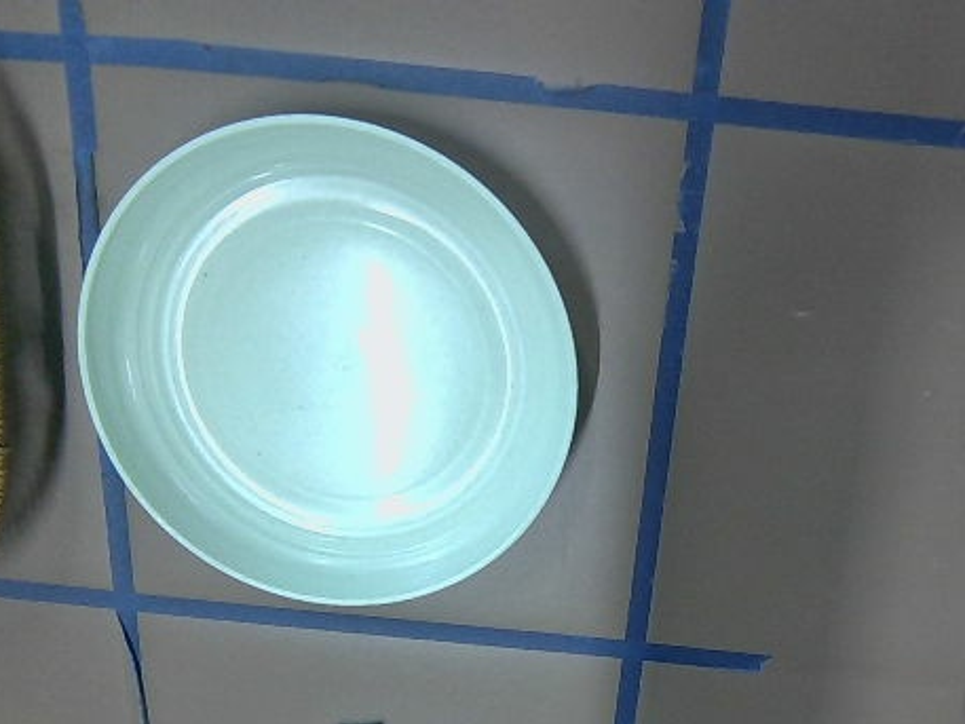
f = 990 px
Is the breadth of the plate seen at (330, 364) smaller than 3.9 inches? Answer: No.
